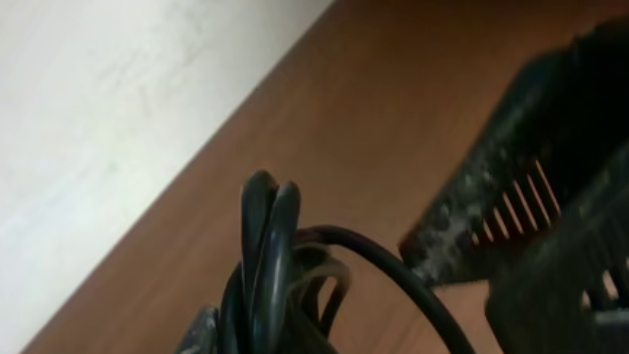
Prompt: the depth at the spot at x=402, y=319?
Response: 49.6cm from the camera.

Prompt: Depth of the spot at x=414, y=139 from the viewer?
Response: Depth: 64.6cm.

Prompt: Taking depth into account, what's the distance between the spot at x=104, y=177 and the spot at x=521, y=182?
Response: About 57.1cm.

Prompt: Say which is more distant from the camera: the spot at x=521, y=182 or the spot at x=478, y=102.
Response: The farther one is the spot at x=478, y=102.

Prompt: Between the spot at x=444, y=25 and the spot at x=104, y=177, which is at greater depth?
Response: The spot at x=444, y=25.

